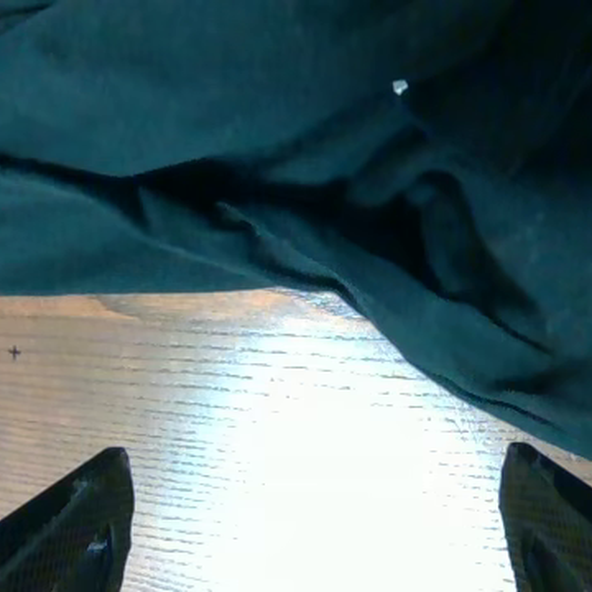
[request] Is the bluer garment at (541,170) inside 0.05 m of the manipulator's finger tips?
1: No
2: Yes
[reply] 1
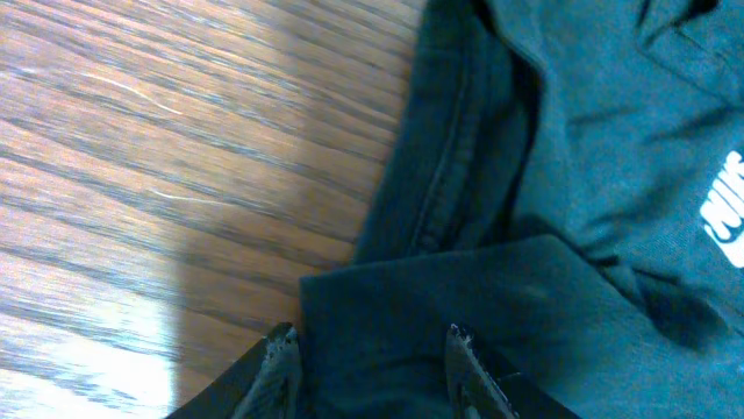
[request] Is the bluer garment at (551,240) inside 0.04 m of the manipulator's finger tips?
1: No
2: Yes
[reply] 1
